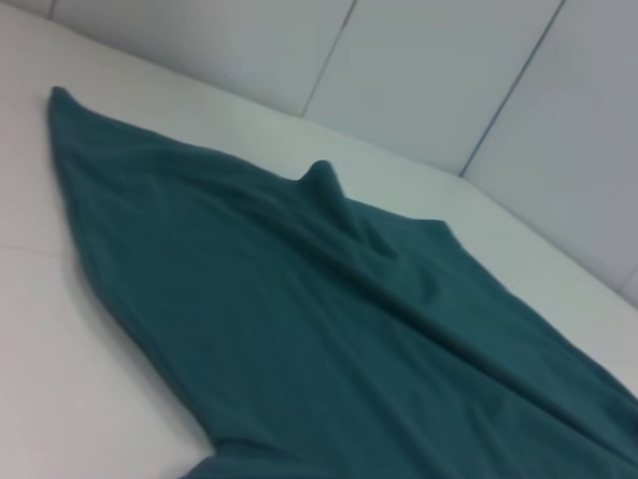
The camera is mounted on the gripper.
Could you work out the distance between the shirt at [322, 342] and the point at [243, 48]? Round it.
About 0.66 meters.
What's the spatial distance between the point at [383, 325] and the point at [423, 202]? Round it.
About 0.49 meters.
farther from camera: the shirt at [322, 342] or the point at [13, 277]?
The shirt at [322, 342].
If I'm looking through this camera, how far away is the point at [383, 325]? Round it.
About 0.48 meters.
